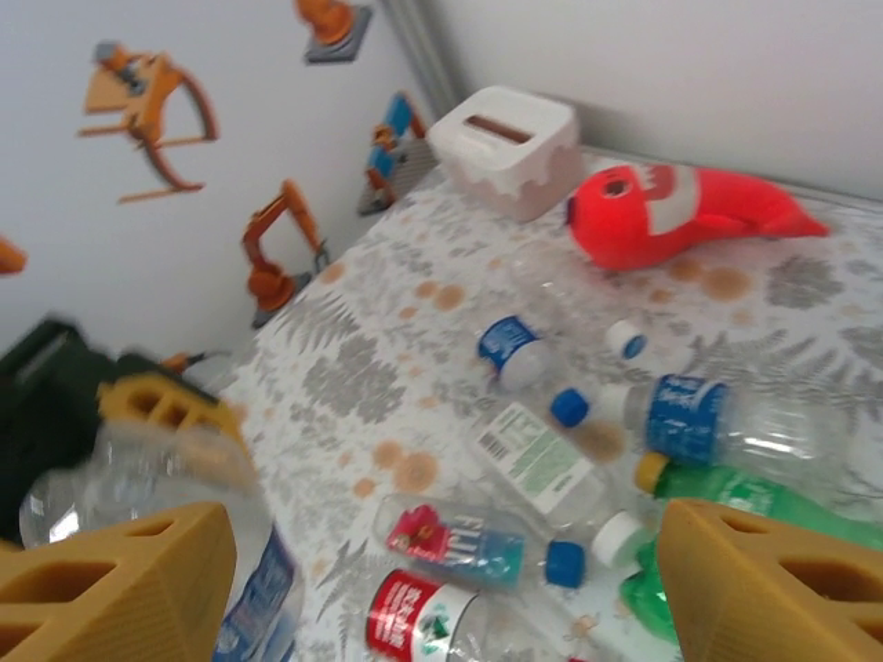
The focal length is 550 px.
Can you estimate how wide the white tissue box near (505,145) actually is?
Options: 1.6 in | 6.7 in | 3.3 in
6.7 in
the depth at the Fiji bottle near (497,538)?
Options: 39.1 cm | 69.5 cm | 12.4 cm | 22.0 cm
39.1 cm
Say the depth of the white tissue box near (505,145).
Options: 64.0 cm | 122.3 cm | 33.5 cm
64.0 cm
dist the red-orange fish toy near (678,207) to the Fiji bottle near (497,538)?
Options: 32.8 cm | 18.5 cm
32.8 cm
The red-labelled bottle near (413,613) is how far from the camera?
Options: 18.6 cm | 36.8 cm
36.8 cm
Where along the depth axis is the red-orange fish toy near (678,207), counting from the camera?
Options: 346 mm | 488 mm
488 mm
